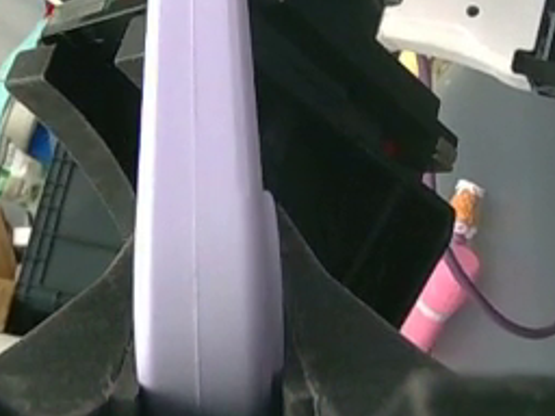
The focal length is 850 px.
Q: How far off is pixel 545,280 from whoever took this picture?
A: 70.3cm
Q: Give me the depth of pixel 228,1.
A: 10.1cm
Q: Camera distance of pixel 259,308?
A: 7.9cm
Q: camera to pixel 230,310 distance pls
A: 7.8cm
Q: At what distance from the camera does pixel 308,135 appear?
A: 19.4cm
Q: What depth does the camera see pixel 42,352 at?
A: 8.3cm
